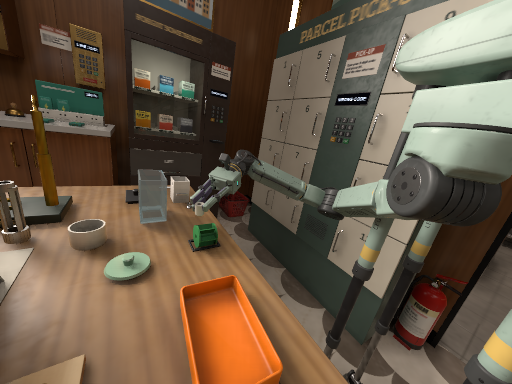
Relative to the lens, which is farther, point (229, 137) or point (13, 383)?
point (229, 137)

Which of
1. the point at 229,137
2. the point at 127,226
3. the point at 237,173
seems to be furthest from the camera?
the point at 229,137

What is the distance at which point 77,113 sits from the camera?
4.810 ft

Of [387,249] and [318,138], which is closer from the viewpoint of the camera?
[387,249]

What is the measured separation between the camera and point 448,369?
1.054m

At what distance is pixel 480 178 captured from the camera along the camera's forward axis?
27.9 centimetres

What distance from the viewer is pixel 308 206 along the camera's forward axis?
4.522 feet

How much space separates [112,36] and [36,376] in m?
2.351

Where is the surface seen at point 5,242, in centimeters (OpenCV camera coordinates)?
(-46.1, 9.3, 35.3)

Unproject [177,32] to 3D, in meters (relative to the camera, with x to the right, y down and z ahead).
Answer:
(-0.579, -1.176, 1.413)

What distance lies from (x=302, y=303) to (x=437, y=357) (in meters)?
0.783

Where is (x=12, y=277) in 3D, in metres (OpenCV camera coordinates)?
(-0.366, 0.129, 0.288)

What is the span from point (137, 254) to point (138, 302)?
0.343 feet

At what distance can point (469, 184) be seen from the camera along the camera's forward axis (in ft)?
0.939

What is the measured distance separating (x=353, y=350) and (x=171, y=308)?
4.111ft

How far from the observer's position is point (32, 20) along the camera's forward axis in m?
1.415

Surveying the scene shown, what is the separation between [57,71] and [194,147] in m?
1.215

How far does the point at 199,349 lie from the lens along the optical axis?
236 mm

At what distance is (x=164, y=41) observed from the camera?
139.2cm

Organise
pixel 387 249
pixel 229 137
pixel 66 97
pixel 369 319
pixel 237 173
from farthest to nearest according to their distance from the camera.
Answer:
pixel 229 137, pixel 66 97, pixel 369 319, pixel 387 249, pixel 237 173

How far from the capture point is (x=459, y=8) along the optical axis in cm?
72.5

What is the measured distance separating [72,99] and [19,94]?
1.369 feet

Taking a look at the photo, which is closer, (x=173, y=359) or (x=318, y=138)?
(x=173, y=359)
